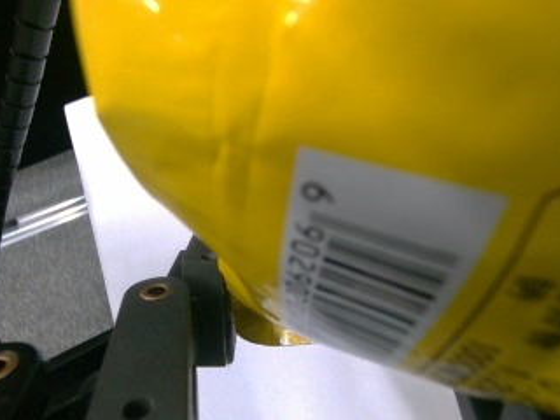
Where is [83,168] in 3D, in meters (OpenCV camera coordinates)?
(-0.146, -0.030, 0.279)

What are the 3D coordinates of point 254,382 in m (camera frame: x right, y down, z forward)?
(-0.012, 0.080, 0.177)

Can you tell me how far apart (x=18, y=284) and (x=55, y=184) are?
13.83 inches

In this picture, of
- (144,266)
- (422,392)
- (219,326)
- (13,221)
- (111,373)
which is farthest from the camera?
(13,221)

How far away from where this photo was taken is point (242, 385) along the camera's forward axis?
176 millimetres

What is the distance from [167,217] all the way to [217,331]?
6.60 inches

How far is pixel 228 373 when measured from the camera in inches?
7.09

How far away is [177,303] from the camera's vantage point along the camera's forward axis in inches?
3.06

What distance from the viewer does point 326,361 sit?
17.9 centimetres

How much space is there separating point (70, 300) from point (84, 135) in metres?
0.821

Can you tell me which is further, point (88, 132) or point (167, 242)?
point (88, 132)

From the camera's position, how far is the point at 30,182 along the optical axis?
1.230 meters

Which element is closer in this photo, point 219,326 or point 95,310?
point 219,326

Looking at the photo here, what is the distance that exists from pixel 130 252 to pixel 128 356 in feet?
0.582

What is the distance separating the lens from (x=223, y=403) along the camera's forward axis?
0.565 feet

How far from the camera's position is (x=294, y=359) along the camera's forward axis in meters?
0.181

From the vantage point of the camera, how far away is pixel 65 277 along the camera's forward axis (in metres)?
1.010
